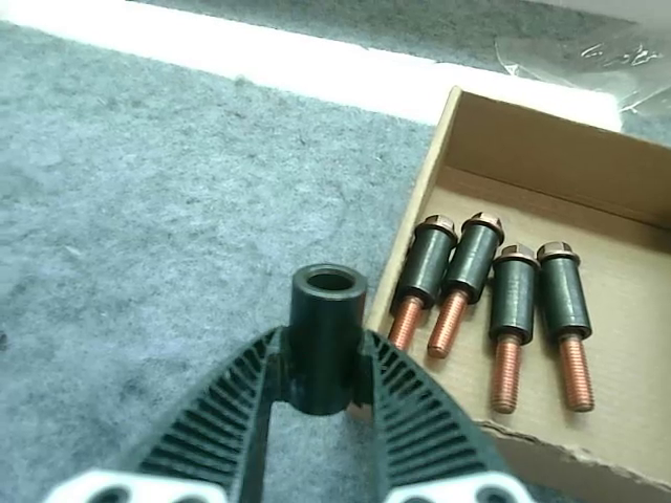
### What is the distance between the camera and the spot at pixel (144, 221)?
22.9 centimetres

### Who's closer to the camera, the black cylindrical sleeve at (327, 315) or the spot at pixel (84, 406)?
the black cylindrical sleeve at (327, 315)

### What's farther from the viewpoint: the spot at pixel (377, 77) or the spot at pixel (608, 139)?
the spot at pixel (377, 77)

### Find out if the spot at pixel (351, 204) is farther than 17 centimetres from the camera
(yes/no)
yes

